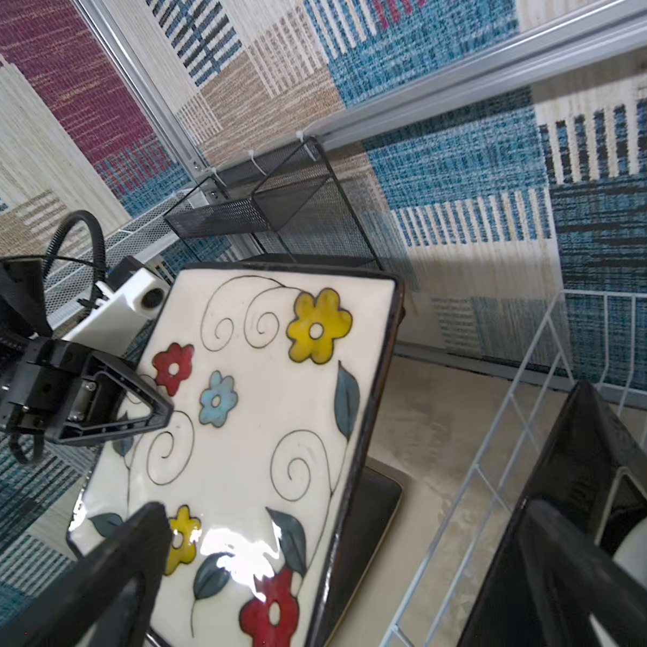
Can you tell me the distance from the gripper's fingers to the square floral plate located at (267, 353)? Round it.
17 centimetres.
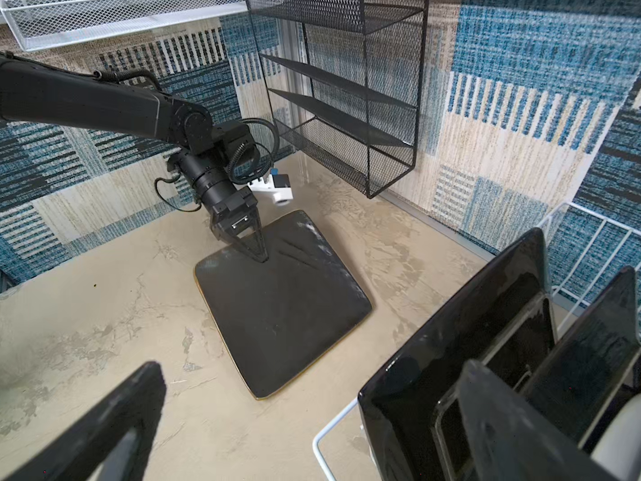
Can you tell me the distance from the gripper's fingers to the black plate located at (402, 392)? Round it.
12 centimetres.
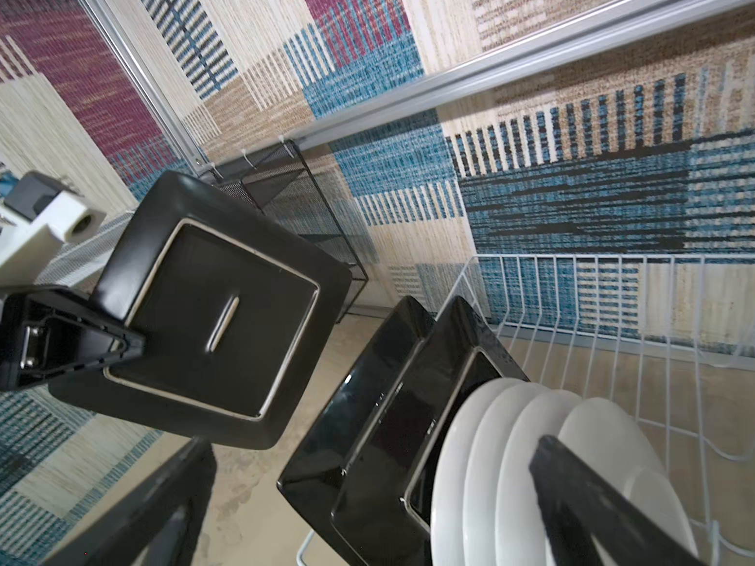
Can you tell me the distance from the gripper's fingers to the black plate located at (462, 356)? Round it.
22 centimetres.
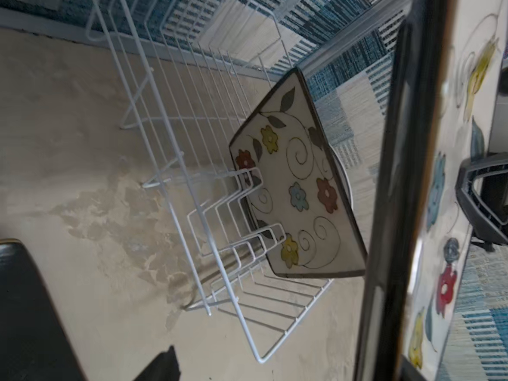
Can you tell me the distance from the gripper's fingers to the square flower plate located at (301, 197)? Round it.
27 centimetres.
